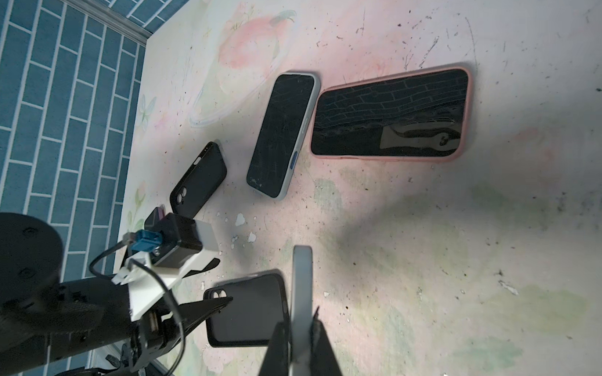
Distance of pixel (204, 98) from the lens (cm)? 46.6 centimeters
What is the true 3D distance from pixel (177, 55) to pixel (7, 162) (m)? 0.422 meters
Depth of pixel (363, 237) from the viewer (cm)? 24.5 centimeters
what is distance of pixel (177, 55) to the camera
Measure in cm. 56.7 centimeters
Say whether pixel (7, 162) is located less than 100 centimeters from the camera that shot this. yep
